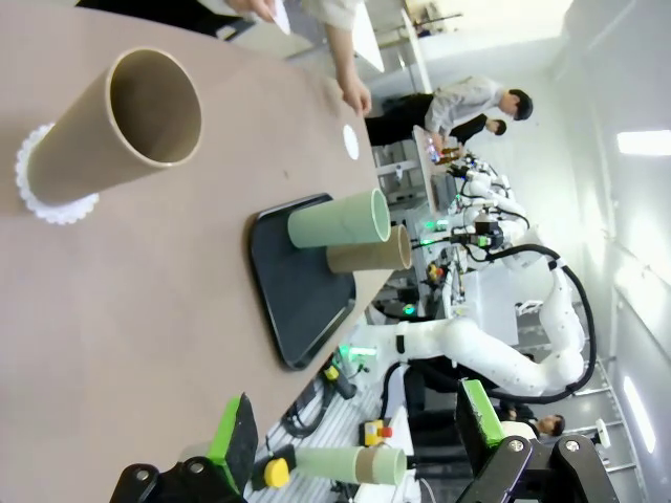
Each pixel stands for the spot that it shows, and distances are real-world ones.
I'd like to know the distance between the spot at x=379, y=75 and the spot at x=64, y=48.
roughly 4.072 meters
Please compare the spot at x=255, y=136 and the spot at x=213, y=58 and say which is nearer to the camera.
the spot at x=213, y=58
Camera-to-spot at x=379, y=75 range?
roughly 3.859 meters
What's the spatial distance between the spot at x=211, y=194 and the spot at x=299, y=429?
roughly 0.605 meters
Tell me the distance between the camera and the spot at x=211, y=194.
roughly 0.484 meters
